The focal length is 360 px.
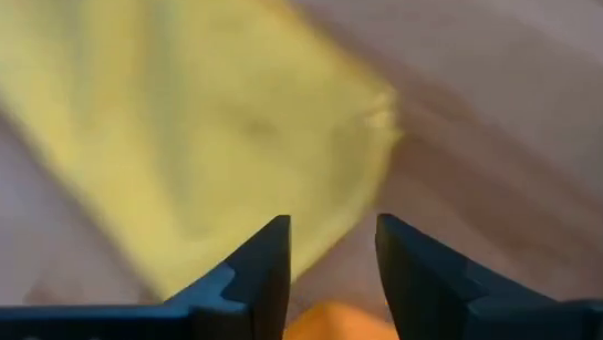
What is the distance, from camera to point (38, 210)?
0.210 meters

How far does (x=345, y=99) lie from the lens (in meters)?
0.150

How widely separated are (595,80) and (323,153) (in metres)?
0.101

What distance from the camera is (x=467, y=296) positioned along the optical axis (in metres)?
0.060

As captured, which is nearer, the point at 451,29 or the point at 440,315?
the point at 440,315

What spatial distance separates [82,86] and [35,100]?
0.119 ft

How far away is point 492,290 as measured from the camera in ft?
0.203

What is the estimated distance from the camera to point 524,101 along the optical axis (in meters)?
0.130

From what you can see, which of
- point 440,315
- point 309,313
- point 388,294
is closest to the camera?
point 440,315

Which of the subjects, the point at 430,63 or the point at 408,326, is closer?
the point at 408,326

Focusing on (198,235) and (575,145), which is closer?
(575,145)

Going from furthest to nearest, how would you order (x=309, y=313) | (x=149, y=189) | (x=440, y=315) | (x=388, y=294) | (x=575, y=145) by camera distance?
(x=149, y=189) > (x=309, y=313) > (x=575, y=145) > (x=388, y=294) > (x=440, y=315)

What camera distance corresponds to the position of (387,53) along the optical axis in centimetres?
14.3

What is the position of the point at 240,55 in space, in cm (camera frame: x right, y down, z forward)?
(-2.8, -5.2, 16.3)

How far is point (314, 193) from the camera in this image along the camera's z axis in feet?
0.517

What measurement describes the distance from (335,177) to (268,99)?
0.046 meters

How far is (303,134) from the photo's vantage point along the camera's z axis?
15.7cm

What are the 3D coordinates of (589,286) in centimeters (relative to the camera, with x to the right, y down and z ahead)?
(10.4, 4.2, 12.9)

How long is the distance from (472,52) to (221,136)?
0.366 ft

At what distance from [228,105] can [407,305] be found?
0.393 feet

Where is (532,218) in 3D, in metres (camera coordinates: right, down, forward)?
(0.086, 0.018, 0.133)

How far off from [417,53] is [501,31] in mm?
30

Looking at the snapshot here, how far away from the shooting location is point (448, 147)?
0.140 m
